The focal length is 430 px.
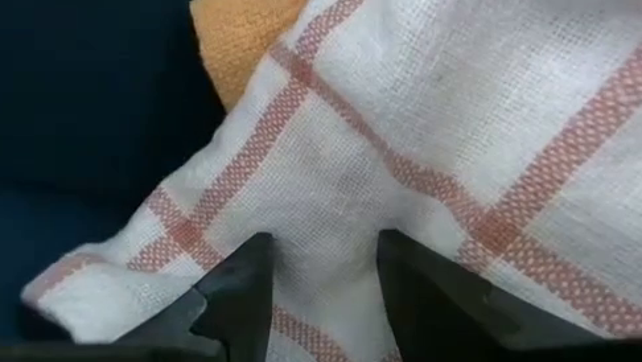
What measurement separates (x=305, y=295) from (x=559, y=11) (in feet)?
0.27

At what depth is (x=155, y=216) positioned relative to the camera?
116 millimetres

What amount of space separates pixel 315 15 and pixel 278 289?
69mm

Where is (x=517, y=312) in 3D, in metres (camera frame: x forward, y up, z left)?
(0.068, -0.020, -0.030)

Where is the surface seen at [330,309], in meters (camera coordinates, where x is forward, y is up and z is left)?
(0.107, -0.032, -0.002)

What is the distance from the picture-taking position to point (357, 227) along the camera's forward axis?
107mm

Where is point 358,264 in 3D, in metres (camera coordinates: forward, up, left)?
(0.108, -0.021, -0.009)

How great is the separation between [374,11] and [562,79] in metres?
0.04

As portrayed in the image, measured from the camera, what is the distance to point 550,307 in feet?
0.31

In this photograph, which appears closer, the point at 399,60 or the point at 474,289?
the point at 474,289

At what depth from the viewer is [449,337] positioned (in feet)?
0.24

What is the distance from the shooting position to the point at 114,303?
0.355ft

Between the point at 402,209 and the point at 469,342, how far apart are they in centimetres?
4.3

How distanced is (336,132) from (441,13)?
3.5cm

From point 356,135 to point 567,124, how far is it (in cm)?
4.4

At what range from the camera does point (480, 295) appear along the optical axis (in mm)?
73

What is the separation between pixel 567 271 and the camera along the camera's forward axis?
93mm

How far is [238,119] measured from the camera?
11.4 cm

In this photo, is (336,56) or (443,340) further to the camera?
(336,56)

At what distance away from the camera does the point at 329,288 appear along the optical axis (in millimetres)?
108

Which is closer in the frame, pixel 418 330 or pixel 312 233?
pixel 418 330
